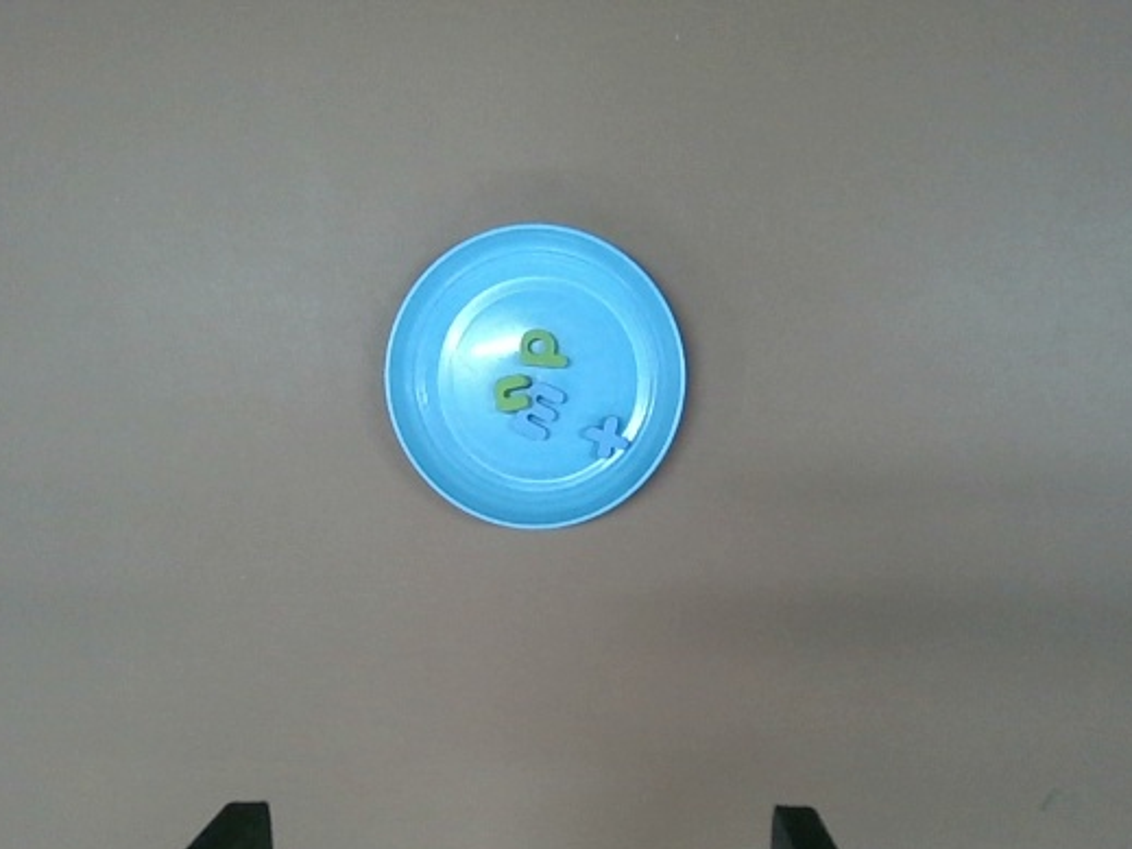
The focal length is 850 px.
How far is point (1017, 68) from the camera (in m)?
0.54
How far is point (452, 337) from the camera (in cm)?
57.3
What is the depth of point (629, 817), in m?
0.64
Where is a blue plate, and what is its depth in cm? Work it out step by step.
Position in the image: (535, 348)
Edges: (535, 225), (535, 527)
Size in the image = 527 - 225 = 302 px
Real size: about 19.8 cm
Distance from the camera = focal length * real size / size in the image = 850 * 19.8 / 302 = 55.7 cm
